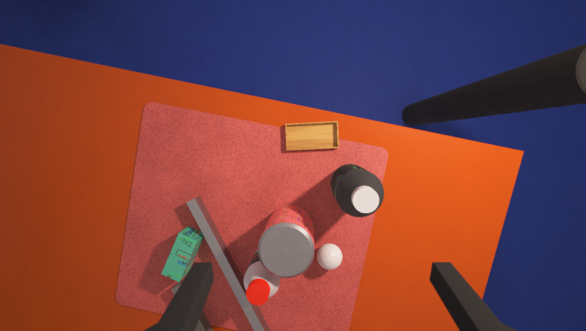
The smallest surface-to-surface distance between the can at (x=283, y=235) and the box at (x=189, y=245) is 10.6 centimeters.
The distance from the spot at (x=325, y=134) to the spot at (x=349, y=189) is 13.6 centimeters.
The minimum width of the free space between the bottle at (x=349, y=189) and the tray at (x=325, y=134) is 2.9 centimeters.
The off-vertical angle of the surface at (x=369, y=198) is 90°.
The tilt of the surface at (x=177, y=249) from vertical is 90°.
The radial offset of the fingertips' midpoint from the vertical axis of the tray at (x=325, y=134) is 6.5 centimeters.
